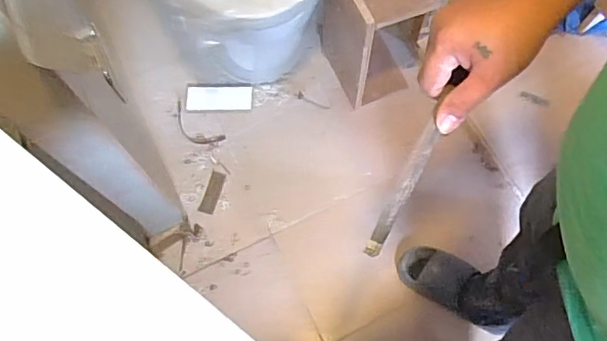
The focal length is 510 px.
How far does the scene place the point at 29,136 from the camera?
740 mm

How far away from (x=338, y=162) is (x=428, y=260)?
358 millimetres

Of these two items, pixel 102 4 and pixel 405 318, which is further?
pixel 102 4

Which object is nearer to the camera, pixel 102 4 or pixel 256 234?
pixel 256 234

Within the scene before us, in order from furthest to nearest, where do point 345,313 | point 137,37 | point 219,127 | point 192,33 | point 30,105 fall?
point 137,37, point 219,127, point 345,313, point 192,33, point 30,105

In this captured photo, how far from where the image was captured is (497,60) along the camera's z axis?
39.2 centimetres

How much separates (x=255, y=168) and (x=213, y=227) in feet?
0.642

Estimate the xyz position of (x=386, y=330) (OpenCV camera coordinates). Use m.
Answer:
(0.204, 0.395, 1.248)

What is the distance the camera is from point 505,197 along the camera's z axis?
132.4cm

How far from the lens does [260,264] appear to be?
127.4 cm

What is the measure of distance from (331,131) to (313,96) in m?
0.119

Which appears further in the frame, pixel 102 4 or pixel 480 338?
pixel 102 4

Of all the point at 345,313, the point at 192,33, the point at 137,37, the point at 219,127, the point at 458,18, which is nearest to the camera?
the point at 458,18

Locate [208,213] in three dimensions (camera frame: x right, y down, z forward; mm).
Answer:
(-249, 112, 1326)

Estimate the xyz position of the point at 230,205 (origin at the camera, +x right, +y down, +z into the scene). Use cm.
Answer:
(-19.2, 9.2, 133.7)

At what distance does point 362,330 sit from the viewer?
124.3 centimetres

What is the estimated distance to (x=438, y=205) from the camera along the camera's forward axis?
4.406 ft

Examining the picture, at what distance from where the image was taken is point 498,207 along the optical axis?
131.9 centimetres

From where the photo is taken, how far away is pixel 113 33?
1568mm

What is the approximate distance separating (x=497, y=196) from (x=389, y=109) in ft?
1.208

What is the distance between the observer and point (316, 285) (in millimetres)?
1273

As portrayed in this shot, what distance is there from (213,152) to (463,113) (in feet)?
3.404

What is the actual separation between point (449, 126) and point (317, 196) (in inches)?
36.22
